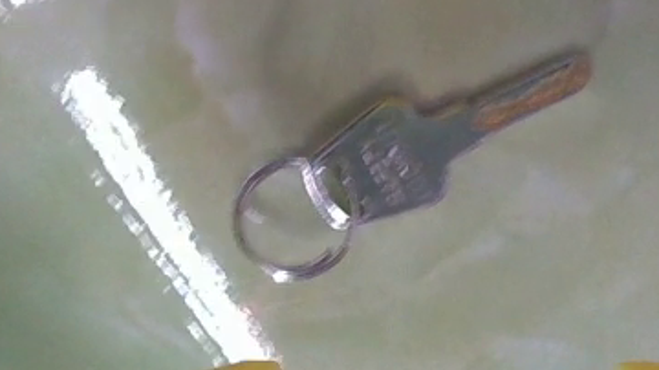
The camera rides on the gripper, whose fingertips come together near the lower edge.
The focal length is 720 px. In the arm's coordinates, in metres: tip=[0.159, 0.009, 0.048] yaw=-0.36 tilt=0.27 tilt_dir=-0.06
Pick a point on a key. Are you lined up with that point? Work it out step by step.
Key: pixel (387, 165)
Where the gripper would land: (390, 200)
Error right in the picture ≈ -0.001 m
Error up in the picture ≈ 0.007 m
Picture right, in the arm's axes = (cos(yaw), sin(yaw)) = (cos(-0.36), sin(-0.36)) = (0.936, -0.352)
Picture up, in the arm's axes = (-sin(yaw), cos(yaw)) = (0.352, 0.936)
Move = error right × picture right + error up × picture up = -0.001 × (0.936, -0.352) + 0.007 × (0.352, 0.936) = (0.002, 0.007) m
New position = tip + move = (0.159, 0.009) + (0.002, 0.007) = (0.161, 0.016) m
Distance to move = √(0.002² + 0.007²) = 0.007 m
Lined up (within 0.02 m)? 0.007 < 0.02, so yes
